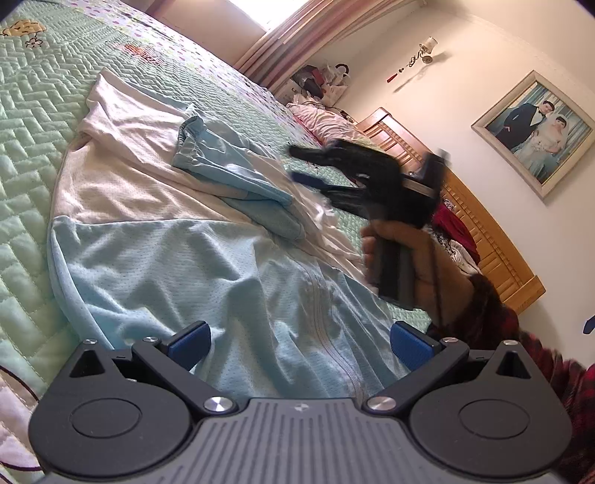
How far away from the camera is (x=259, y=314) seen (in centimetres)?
18.9

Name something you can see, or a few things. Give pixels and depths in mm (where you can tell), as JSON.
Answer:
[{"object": "wooden headboard", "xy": [480, 231], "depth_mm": 1369}, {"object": "green quilted bed", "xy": [22, 123]}]

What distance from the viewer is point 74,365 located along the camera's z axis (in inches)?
2.47

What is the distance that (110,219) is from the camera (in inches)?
5.75

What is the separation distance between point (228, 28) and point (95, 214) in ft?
7.764

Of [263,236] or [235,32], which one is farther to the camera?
[235,32]

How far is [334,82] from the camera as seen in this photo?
7.298 feet

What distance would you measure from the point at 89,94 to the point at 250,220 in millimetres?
244

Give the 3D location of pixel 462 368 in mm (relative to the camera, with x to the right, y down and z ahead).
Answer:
(56, 38, 80)

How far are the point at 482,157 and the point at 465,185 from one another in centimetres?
32.8

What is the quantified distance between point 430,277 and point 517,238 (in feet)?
5.204

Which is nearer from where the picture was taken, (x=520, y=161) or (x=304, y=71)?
(x=520, y=161)

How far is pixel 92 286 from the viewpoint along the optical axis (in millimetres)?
114

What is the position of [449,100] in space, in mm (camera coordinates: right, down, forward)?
(1160, -1237, 1690)

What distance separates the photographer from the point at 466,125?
1600 millimetres

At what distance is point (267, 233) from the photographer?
29.0 centimetres

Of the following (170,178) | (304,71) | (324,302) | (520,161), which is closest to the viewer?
(170,178)

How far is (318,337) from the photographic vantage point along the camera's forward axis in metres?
0.243
